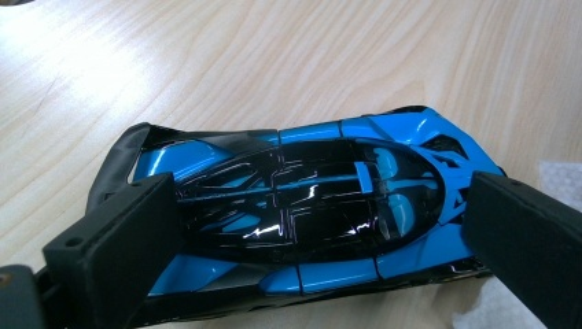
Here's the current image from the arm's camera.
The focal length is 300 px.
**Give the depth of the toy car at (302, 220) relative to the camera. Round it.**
4 in

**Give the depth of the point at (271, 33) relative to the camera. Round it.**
7 in

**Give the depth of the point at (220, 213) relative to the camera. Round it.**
4 in

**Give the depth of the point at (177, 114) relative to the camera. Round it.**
6 in

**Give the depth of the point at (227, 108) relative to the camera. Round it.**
6 in

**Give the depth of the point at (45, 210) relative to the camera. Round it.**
5 in

